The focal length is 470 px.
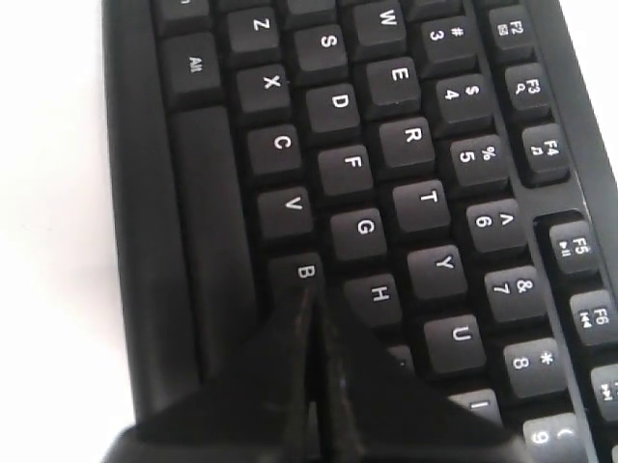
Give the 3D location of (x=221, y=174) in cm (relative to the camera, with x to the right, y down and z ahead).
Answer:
(-2.5, -1.1, 13.8)

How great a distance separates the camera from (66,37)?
164mm

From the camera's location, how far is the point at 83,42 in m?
0.164

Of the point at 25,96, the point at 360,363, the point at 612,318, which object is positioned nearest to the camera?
the point at 360,363

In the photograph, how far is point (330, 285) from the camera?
13.3 centimetres

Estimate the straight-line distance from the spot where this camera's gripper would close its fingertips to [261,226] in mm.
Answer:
36

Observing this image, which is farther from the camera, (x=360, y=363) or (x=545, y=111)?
(x=545, y=111)

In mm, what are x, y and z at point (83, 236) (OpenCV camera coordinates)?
(-71, 8, 152)

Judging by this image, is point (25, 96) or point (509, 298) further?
point (25, 96)

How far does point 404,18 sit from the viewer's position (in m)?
0.149

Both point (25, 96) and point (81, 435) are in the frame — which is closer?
point (81, 435)

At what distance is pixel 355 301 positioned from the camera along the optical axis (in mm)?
131

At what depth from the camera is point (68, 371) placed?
0.144 metres

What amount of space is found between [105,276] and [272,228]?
0.057 m

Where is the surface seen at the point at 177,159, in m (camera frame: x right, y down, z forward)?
(-0.039, -0.016, 0.141)

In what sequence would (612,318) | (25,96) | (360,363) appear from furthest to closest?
(25,96) → (612,318) → (360,363)

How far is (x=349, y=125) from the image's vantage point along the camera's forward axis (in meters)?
0.140

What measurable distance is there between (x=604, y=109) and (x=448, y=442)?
148 millimetres

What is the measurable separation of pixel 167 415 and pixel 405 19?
0.132 m

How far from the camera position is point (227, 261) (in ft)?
0.438

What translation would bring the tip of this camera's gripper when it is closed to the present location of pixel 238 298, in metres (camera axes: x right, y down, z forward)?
(-0.021, -0.010, 0.011)

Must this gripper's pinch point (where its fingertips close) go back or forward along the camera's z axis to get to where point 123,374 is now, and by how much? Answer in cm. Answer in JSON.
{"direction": "forward", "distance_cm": 2.3}

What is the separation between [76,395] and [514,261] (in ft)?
0.436

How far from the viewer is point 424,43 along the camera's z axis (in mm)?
145

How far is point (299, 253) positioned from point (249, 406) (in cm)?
7.3

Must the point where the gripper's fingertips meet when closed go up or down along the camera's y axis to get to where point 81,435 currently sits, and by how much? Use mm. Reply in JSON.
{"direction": "down", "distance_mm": 32}

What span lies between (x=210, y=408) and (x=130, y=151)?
101 mm
